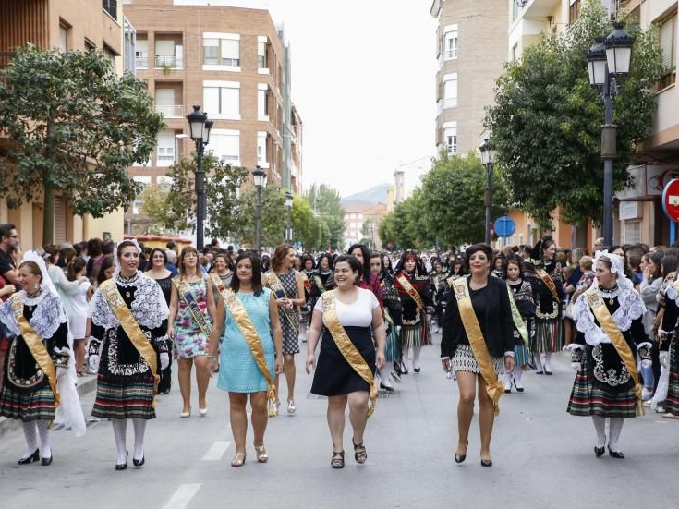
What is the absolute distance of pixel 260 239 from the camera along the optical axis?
1490 inches

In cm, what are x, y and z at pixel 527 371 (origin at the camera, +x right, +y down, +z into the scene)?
(297, 186, 1545)

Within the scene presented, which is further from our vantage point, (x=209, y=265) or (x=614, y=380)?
(x=209, y=265)

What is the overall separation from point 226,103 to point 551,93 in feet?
136

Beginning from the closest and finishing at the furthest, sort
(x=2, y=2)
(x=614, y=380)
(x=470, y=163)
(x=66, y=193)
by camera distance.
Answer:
1. (x=614, y=380)
2. (x=66, y=193)
3. (x=2, y=2)
4. (x=470, y=163)

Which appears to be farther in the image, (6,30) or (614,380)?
(6,30)

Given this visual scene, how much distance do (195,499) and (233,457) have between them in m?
1.58

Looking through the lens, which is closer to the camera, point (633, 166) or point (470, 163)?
point (633, 166)

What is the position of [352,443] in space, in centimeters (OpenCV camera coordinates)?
(12, 177, 912)

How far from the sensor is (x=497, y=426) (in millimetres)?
10199

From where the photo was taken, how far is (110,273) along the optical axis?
39.6 ft

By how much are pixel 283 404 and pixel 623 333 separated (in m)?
4.81

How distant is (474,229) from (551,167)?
22496 millimetres

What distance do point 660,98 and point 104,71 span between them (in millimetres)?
13109

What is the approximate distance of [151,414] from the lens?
8.13m

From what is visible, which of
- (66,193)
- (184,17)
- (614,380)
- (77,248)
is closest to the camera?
(614,380)

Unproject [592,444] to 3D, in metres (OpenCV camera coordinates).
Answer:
(2.38, 1.79, 9.15)

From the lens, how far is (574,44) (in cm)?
2527

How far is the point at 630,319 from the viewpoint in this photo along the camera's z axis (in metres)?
8.40

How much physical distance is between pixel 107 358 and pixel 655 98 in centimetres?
1882

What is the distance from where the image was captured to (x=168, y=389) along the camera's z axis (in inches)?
516

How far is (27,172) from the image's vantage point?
58.2ft

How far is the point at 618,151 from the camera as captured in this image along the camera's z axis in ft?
79.4
